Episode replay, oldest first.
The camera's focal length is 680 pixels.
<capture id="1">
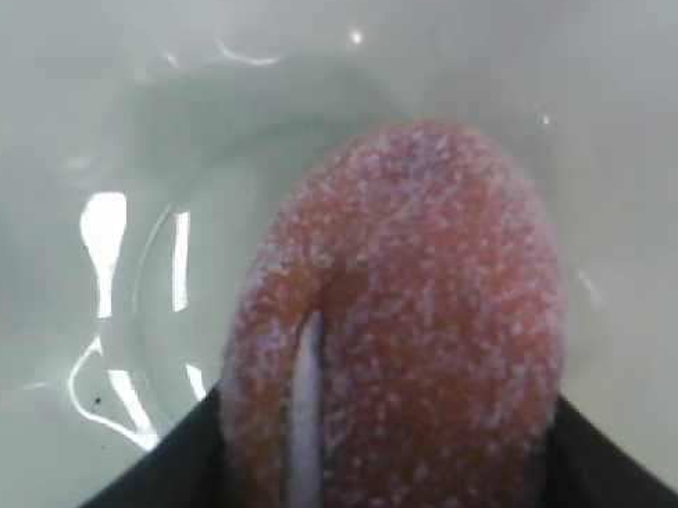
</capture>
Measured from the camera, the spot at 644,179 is 15.2 cm away.
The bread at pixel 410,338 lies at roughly 9.3 cm from the camera.
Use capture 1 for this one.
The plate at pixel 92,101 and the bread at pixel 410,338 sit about 8.3 cm from each other.
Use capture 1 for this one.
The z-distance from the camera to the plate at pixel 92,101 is 13.6 cm.
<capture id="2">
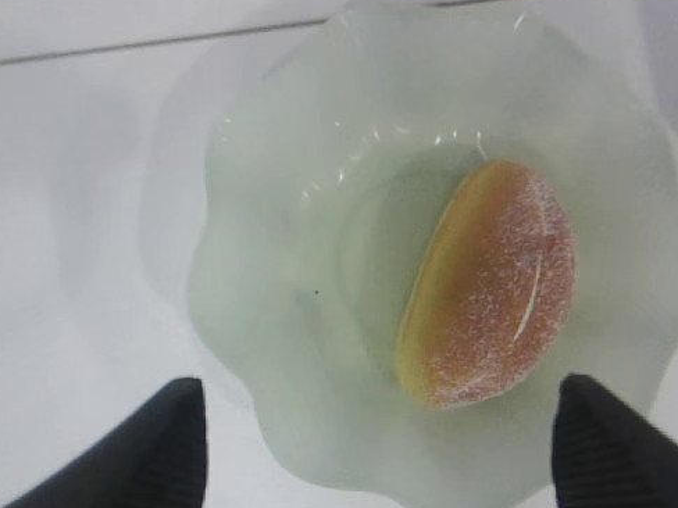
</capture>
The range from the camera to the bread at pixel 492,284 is 26.9 cm.
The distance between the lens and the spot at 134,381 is 32.4 cm.
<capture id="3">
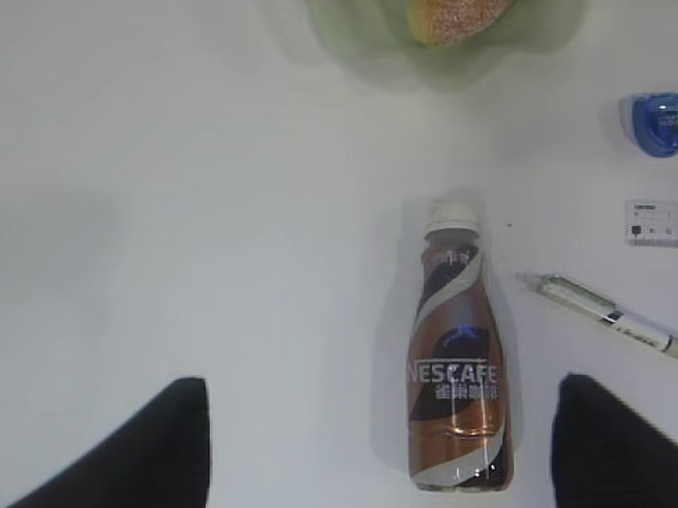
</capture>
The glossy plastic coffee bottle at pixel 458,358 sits 37.1 cm from the camera.
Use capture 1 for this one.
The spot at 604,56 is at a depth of 14.0 cm.
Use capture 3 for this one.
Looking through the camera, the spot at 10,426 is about 43.8 cm away.
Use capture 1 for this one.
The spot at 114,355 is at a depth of 15.5 cm.
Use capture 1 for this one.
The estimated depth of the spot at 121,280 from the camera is 15.2 cm.
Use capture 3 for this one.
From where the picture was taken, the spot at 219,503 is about 42.3 cm away.
